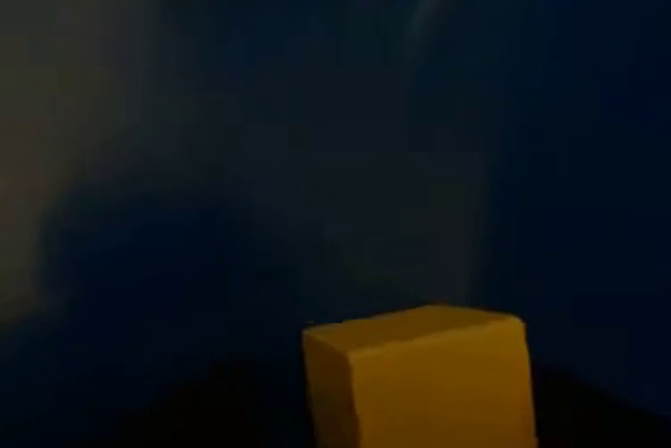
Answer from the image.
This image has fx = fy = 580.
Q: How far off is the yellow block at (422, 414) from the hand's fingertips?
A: Around 0.025 metres, I'd say.
